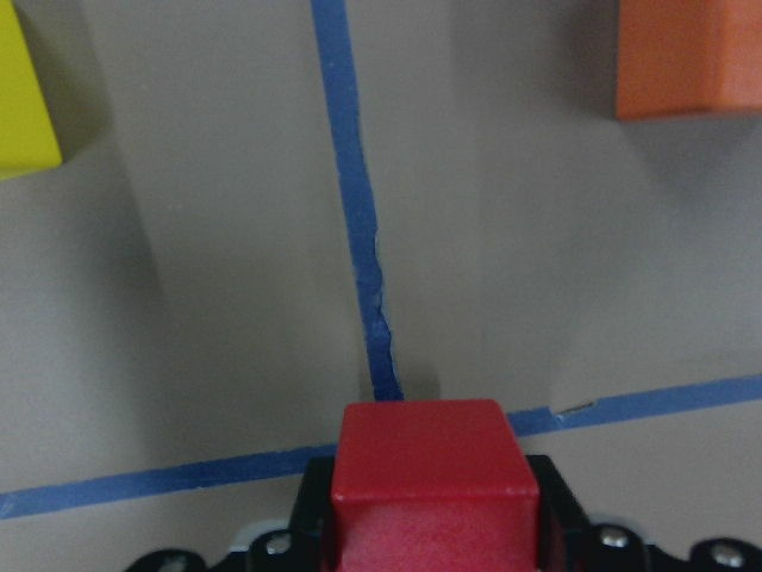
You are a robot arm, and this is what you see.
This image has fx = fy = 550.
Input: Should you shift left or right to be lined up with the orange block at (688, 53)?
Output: right
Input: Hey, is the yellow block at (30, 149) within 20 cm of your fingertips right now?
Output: yes
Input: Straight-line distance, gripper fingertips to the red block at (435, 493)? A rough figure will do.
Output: 3 cm
